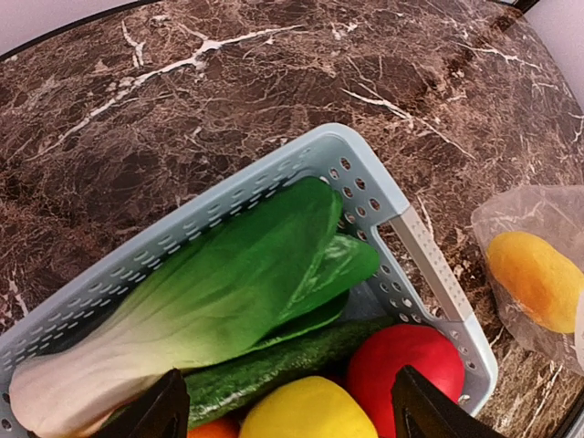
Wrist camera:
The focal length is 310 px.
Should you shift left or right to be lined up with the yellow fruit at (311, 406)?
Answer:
Right.
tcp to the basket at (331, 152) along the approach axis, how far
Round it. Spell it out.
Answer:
Twelve centimetres.
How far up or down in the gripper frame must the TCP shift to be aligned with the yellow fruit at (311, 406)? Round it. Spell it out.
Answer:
Down by five centimetres.
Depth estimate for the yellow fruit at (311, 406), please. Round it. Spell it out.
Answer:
Fourteen centimetres.
